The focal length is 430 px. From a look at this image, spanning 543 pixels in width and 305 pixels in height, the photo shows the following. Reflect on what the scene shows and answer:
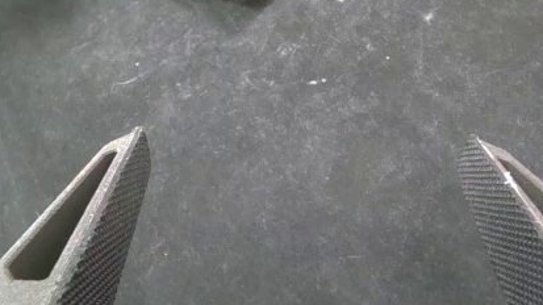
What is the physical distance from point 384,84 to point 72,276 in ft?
0.63

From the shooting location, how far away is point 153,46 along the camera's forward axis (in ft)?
0.98

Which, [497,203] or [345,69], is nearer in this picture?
[497,203]

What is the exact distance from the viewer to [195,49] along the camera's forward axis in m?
0.29

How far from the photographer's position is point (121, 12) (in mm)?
326

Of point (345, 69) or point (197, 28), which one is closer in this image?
point (345, 69)

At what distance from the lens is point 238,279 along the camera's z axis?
21.1 centimetres

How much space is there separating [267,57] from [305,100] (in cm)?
4.2

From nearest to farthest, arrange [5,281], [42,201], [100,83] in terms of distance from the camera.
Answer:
[5,281] → [42,201] → [100,83]

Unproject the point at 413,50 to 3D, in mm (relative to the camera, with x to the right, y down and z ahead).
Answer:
(77, -55, 234)

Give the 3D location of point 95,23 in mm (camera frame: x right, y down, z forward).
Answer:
(-135, -99, 330)

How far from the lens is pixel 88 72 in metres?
0.31

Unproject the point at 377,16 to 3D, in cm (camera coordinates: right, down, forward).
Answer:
(6.2, -7.9, 25.1)

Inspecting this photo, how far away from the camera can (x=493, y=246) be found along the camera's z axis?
0.360 feet

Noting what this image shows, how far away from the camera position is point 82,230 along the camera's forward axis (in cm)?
8.8

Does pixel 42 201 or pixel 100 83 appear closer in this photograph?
pixel 42 201

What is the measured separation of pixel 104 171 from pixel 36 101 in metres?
0.25

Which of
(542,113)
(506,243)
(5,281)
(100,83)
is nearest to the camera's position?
(5,281)

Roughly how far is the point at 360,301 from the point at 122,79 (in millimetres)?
213

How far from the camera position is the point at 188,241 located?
0.23m

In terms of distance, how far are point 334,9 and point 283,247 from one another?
147 millimetres

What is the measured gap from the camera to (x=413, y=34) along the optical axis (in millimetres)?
239

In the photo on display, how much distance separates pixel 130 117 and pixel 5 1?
0.676ft
